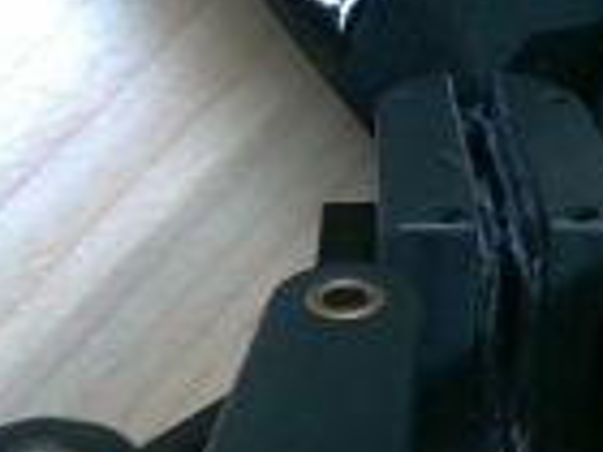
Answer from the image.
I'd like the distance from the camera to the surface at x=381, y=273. It's about 8.1 centimetres away.
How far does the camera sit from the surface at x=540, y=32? 12.2 centimetres.
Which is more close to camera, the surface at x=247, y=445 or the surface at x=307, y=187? It's the surface at x=247, y=445.
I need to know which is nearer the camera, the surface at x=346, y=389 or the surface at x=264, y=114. The surface at x=346, y=389 is nearer.
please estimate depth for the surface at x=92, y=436 Maybe 6.7 centimetres.
